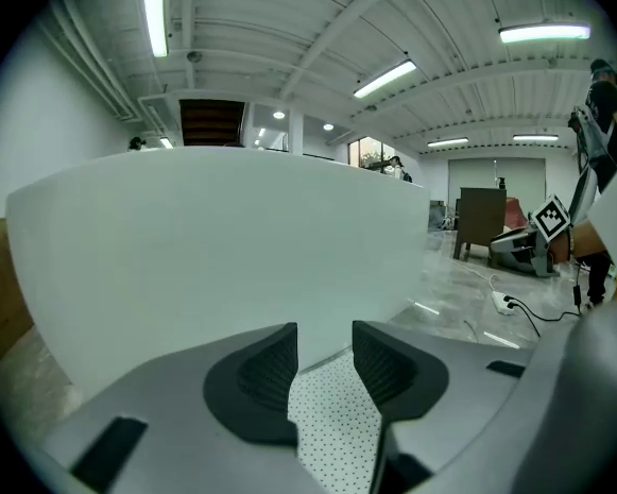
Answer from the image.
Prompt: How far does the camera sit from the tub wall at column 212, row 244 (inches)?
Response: 10.1 in

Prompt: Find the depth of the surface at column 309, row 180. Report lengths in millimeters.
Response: 317 mm

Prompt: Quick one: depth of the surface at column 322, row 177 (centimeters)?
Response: 32.9 cm

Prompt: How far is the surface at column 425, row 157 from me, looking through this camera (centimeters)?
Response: 490.6 cm

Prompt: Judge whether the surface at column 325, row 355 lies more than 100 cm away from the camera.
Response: no

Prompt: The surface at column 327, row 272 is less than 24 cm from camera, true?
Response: no

